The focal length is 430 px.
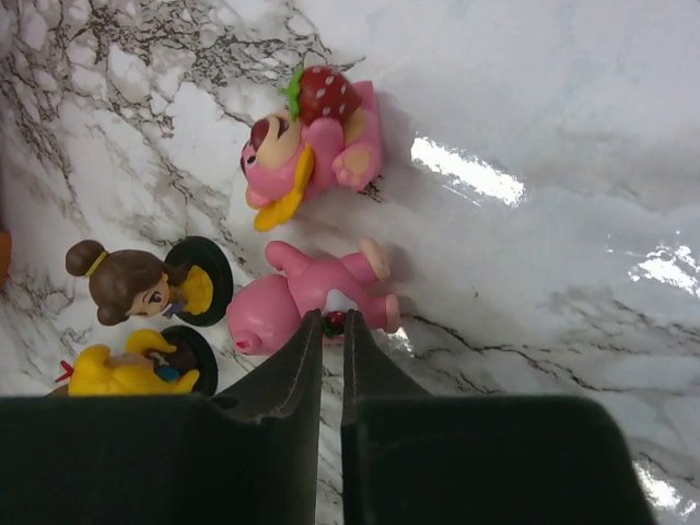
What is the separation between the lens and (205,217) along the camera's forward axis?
217 millimetres

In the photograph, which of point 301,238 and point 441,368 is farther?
point 301,238

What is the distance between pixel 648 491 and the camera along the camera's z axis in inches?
5.58

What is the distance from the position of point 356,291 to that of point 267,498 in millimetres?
101

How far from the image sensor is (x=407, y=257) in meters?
0.17

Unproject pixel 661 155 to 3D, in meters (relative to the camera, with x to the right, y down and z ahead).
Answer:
(0.097, -0.034, 0.133)

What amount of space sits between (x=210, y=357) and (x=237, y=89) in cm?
13.3

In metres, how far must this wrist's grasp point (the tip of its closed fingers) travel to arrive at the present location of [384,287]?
0.04

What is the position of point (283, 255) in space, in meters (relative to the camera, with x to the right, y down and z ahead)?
(-0.027, -0.004, 0.168)

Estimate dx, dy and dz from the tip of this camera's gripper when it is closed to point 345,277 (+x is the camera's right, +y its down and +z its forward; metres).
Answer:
(0.003, -0.015, 0.004)

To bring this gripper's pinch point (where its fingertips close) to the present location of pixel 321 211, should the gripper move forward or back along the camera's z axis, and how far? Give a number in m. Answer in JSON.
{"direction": "forward", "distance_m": 0.038}

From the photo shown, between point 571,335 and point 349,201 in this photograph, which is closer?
point 571,335

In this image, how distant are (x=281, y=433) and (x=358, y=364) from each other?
0.149ft

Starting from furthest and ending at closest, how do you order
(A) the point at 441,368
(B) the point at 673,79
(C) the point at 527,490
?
(A) the point at 441,368 → (B) the point at 673,79 → (C) the point at 527,490

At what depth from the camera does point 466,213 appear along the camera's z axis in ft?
0.53

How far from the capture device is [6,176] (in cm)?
29.2

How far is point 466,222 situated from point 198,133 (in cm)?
14.0

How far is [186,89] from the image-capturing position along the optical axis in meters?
0.21

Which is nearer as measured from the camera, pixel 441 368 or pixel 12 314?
pixel 441 368

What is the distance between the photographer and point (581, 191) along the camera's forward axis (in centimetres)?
14.4

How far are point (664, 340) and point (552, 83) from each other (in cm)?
9.2

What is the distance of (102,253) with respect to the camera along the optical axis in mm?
175

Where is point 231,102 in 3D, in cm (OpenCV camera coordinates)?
(-5.8, -7.7, 20.4)

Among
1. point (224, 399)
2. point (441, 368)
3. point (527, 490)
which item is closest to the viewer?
point (527, 490)

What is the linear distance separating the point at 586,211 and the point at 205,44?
187 millimetres

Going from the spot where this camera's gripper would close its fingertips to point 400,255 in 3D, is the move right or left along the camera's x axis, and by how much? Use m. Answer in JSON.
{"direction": "right", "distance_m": 0.025}

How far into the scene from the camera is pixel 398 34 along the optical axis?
0.17 m
